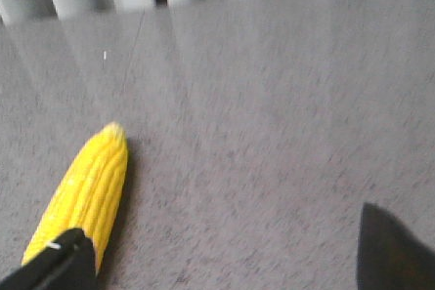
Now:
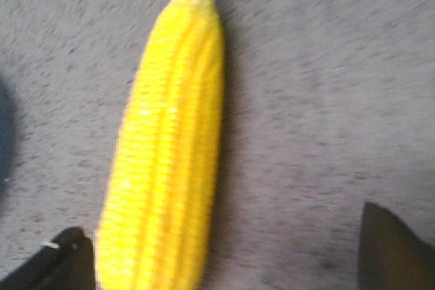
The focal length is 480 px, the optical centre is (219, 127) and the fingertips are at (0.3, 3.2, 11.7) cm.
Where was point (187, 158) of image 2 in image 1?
[95, 206]
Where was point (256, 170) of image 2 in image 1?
[141, 231]
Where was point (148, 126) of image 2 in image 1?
[71, 189]
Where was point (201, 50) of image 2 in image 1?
[113, 155]
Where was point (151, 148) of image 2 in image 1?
[71, 199]
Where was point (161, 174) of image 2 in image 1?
[76, 211]
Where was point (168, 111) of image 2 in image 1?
[86, 182]
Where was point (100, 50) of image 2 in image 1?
[43, 173]
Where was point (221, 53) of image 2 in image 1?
[126, 161]
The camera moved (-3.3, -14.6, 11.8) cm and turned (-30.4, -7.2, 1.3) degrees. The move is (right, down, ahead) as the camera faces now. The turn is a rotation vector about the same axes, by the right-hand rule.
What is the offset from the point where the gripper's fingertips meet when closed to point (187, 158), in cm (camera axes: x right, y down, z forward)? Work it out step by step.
Same point in image 1: (95, 206)
Lens distortion: small
With the camera's turn undone = (95, 206) rotated by (30.4, 7.2, -1.3) degrees = (153, -55)
Parallax in y = -55 − 158 = -213 px
Pixels from centre = -55 − 127 = -182 px
Depth = (focal length × move down − pixels from centre × move ahead) ÷ parallax = (480 × (-14.6) − (-182) × 11.8) ÷ (-213) = (-7008 − (-2147.6)) ÷ (-213) = -4860.4 ÷ (-213) = 22.8 cm
Right of the camera = (x − centre x) × depth ÷ focal length = (187 − 219) × 22.8 ÷ 480 = -1.5 cm
Down from the camera = (y − centre y) × depth ÷ focal length = (158 − 127) × 22.8 ÷ 480 = 1.5 cm
Offset = (right, down, depth) − fingertips = (-1.5, 1.5, 22.8) − (0.3, 3.2, 11.7) = (-1.8, -1.7, 11.1) cm
Would closing now pinch that exact spot? no
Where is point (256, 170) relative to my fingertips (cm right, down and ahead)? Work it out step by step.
Same point in image 1: (141, 231)
Lens distortion: small
With the camera's turn undone = (141, 231) rotated by (30.4, 7.2, -1.3) degrees = (202, -29)
Parallax in y = -29 − 170 = -199 px
Pixels from centre = -29 − 127 = -156 px
Depth = (focal length × move down − pixels from centre × move ahead) ÷ parallax = (480 × (-14.6) − (-156) × 11.8) ÷ (-199) = (-7008 − (-1840.8)) ÷ (-199) = -5167.2 ÷ (-199) = 26.0 cm
Right of the camera = (x − centre x) × depth ÷ focal length = (256 − 219) × 26.0 ÷ 480 = 2.0 cm
Down from the camera = (y − centre y) × depth ÷ focal length = (170 − 127) × 26.0 ÷ 480 = 2.3 cm
Offset = (right, down, depth) − fingertips = (2.0, 2.3, 26.0) − (0.3, 3.2, 11.7) = (1.7, -0.9, 14.3) cm
Would closing now pinch that exact spot? no
